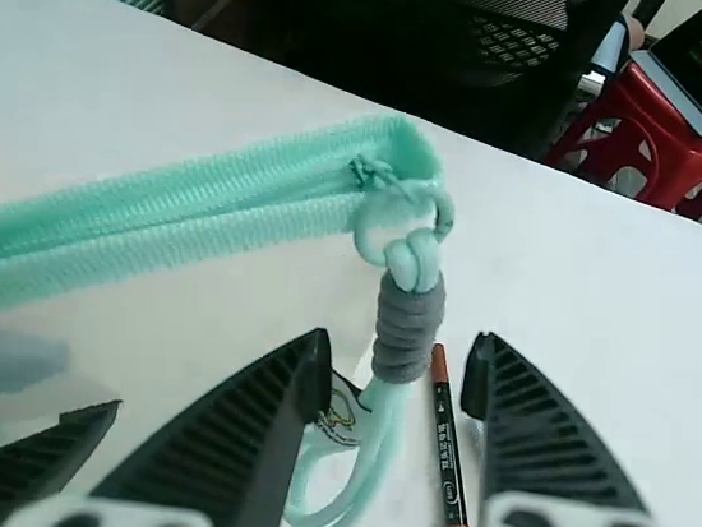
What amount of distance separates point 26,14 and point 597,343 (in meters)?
0.472

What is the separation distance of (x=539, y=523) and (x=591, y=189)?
0.401 metres

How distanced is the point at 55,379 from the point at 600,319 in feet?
1.057

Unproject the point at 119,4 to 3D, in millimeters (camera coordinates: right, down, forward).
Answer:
(-184, -206, 458)

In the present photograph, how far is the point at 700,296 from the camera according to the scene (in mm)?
398

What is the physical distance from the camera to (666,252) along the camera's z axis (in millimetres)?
415

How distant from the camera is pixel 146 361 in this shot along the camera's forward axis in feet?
1.013

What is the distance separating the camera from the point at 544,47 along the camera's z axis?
0.633m

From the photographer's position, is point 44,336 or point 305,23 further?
point 305,23

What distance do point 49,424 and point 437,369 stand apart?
0.203 meters

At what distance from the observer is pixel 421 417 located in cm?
31.9

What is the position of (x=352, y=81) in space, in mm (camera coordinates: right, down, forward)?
(3, -236, 740)

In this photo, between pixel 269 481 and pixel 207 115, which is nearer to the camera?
pixel 269 481

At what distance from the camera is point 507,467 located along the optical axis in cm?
9.1

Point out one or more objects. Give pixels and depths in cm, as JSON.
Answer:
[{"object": "red stool", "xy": [664, 102], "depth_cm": 93.8}]

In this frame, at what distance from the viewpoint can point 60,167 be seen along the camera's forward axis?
0.367 metres

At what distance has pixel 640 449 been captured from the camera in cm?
32.9
